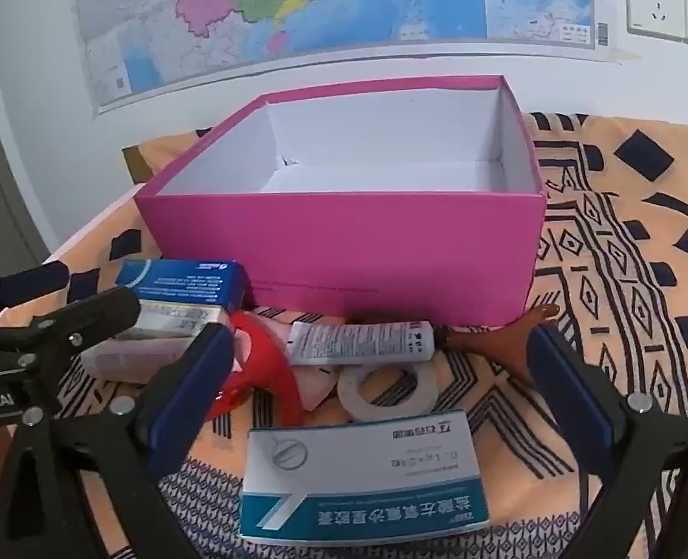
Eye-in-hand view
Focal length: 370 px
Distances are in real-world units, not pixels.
Can you measure the point at [209, 471] to the point at [259, 10]?
Answer: 0.514 metres
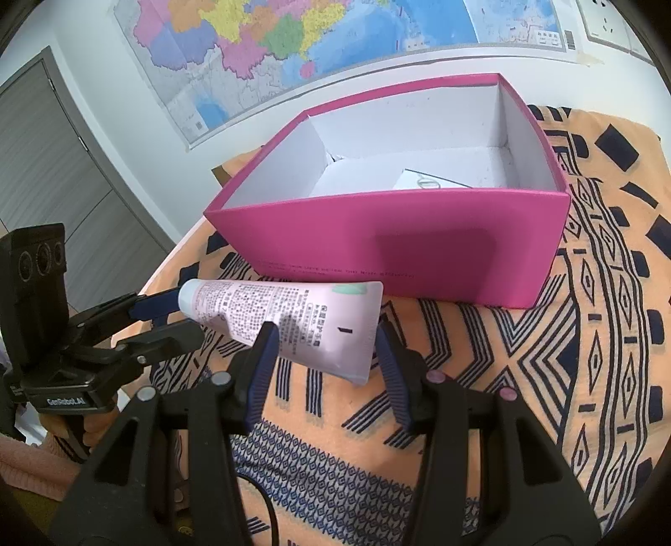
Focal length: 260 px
Can you measure the point at [304, 130] to the point at [255, 300]?
Answer: 0.304 metres
